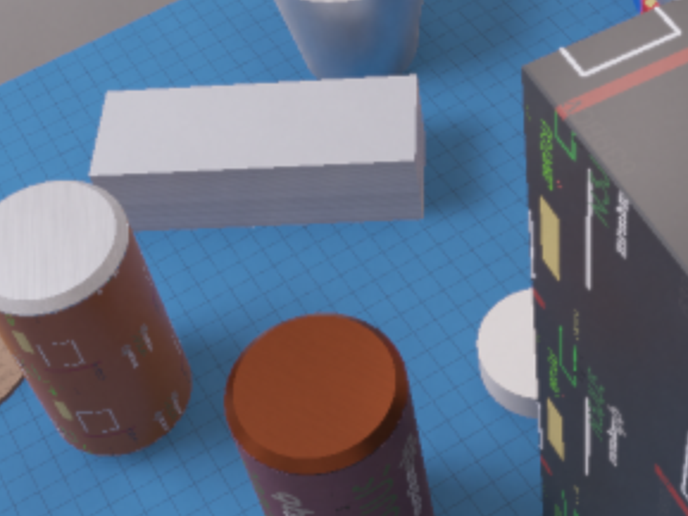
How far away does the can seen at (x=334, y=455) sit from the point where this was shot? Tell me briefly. 46.7 cm from the camera.
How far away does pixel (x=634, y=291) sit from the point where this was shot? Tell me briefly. 33.3 cm from the camera.
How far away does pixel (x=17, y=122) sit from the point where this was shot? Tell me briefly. 75.3 cm from the camera.
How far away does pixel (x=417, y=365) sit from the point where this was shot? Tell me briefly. 62.7 cm from the camera.
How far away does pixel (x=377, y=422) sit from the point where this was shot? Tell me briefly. 47.2 cm from the camera.
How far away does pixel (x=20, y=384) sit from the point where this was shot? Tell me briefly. 65.0 cm from the camera.
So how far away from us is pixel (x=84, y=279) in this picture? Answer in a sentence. It's roughly 52.6 cm from the lens.
